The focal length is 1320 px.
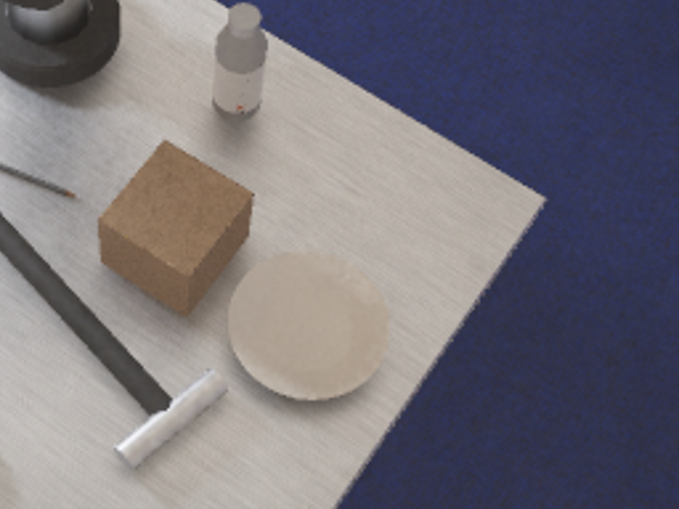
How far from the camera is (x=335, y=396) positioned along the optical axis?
1.169 meters

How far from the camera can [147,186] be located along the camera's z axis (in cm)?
116.7

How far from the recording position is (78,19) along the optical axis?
127.4 cm

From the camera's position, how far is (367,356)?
3.927ft
